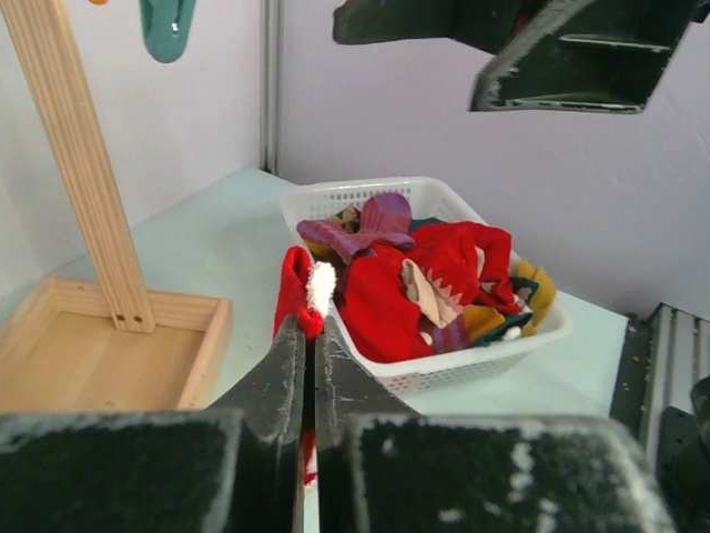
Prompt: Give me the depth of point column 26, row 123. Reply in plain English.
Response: Point column 26, row 123 sits 52.7 cm from the camera.

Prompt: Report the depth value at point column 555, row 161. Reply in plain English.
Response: The estimated depth of point column 555, row 161 from the camera is 72.2 cm.

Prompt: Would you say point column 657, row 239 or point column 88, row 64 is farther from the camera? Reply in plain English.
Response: Depth comparison of point column 657, row 239 and point column 88, row 64: the farther is point column 657, row 239.

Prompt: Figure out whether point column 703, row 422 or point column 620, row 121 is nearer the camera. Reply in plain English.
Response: Depth-wise, of point column 620, row 121 and point column 703, row 422, the nearer is point column 703, row 422.

